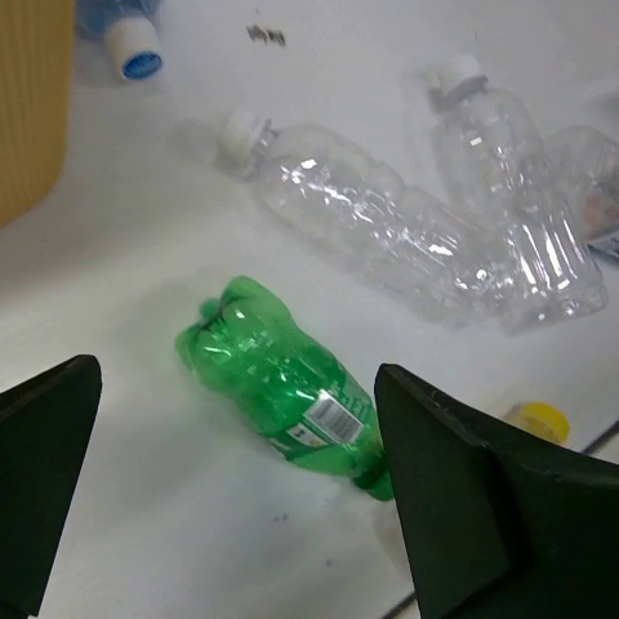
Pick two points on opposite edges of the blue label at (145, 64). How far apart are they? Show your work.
Actual span: about 2.4 cm
Opposite edges: (124, 75), (160, 57)
Span in pixels = sqrt((160 - 124)^2 + (75 - 57)^2) = 40 px
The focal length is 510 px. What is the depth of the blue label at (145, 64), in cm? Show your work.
Depth = focal length * actual span / span in pixels = 510 * 2.4 / 40 = 30.6 cm
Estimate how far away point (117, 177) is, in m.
0.32
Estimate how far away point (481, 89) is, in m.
0.39
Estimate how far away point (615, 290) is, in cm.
42.6
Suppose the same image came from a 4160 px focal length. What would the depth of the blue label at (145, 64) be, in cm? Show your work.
Depth = focal length * actual span / span in pixels = 4160 * 2.4 / 40 = 249.6 cm
